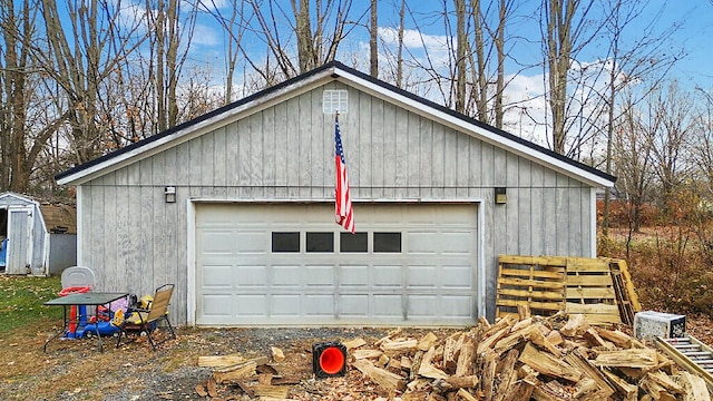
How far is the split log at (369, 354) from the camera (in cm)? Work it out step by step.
Edge pixels: (351, 354), (383, 353)
Real span ≈ 36.9 cm
Span in the image = √((383 - 351)² + (354 - 353)²) = 32 px
Focal length ≈ 470 px
Distance = focal length × real span / span in the image = 470 × 36.9 / 32 = 542.0 cm
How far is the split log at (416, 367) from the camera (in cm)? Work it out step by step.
Edge pixels: (419, 350), (410, 380)
Real span ≈ 32.2 cm
Span in the image = √((419 - 410)² + (380 - 350)²) = 31 px
Distance = focal length × real span / span in the image = 470 × 32.2 / 31 = 488.2 cm
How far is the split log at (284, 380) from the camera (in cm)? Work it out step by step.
Edge pixels: (271, 380), (300, 380)
Real span ≈ 31.2 cm
Span in the image = 300 - 271 = 29 px
Distance = focal length × real span / span in the image = 470 × 31.2 / 29 = 505.7 cm
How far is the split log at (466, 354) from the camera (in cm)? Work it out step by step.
Edge pixels: (469, 337), (462, 376)
Real span ≈ 38.5 cm
Span in the image = √((469 - 462)² + (376 - 337)²) = 40 px
Distance = focal length × real span / span in the image = 470 × 38.5 / 40 = 452.4 cm
